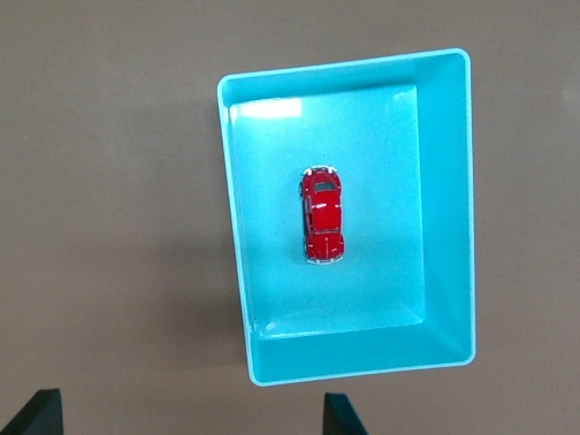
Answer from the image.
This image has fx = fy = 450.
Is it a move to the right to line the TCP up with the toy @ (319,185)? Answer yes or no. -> Yes
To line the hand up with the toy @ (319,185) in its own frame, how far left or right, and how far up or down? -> Right: 12.0 centimetres, then up: 8.3 centimetres
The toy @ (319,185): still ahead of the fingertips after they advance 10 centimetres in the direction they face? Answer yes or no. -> Yes
